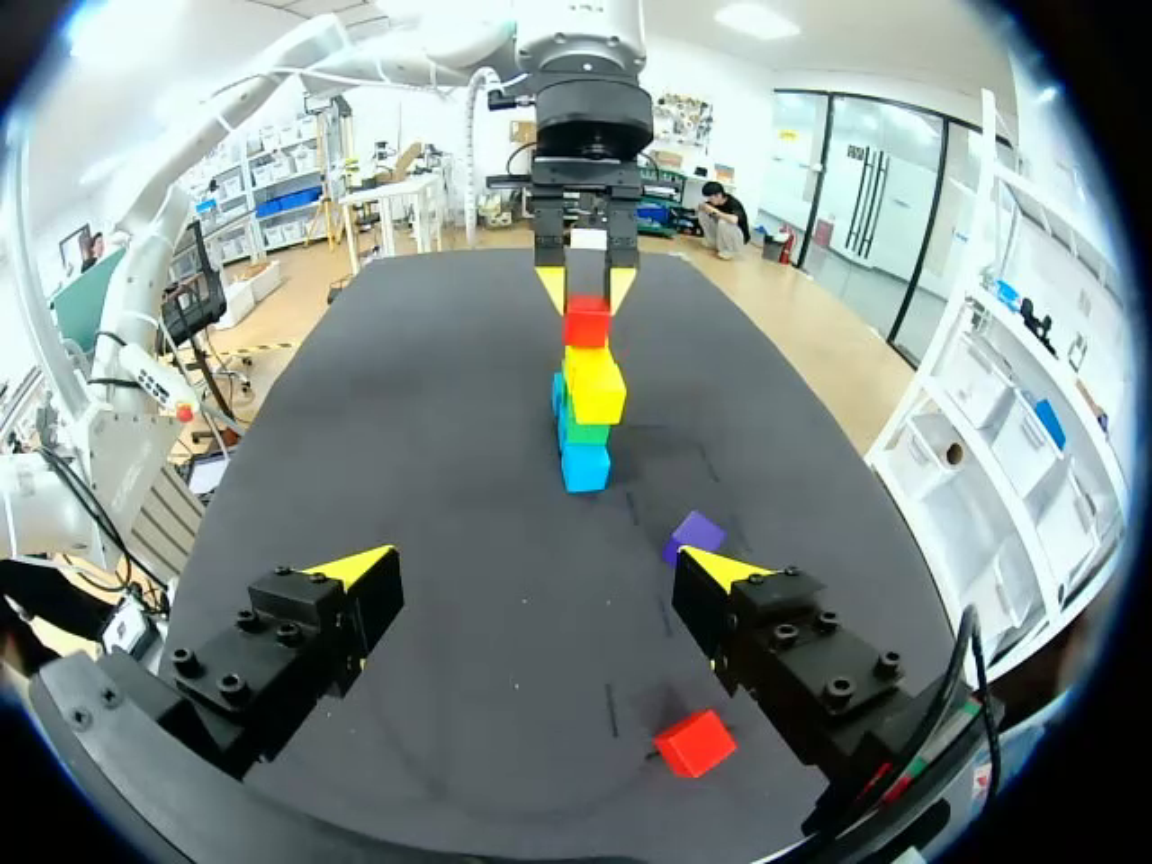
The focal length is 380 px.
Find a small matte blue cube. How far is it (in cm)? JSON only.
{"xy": [585, 463], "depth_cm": 27.6}
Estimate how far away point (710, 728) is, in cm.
13.6
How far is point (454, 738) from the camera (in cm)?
15.2
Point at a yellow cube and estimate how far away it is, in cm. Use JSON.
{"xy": [594, 378], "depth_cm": 25.2}
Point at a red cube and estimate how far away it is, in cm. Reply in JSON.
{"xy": [589, 315], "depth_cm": 26.2}
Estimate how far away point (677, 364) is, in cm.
43.2
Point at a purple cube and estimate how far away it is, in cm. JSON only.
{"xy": [697, 531], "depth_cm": 23.2}
